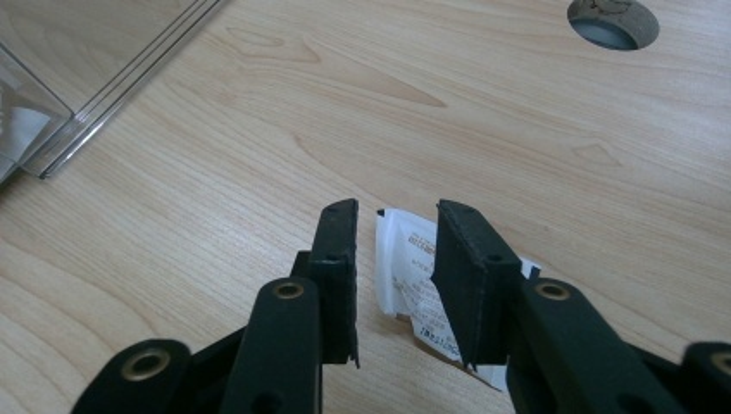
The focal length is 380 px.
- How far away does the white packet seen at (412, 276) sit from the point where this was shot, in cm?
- About 13.7 cm.
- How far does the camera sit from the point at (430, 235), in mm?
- I'd estimate 145 mm.
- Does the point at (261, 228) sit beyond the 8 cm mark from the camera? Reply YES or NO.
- YES
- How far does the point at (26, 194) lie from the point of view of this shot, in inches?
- That's 6.5 in.
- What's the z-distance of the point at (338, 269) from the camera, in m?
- I'd say 0.075 m.
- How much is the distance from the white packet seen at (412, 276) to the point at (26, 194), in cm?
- The distance is about 17.4 cm.
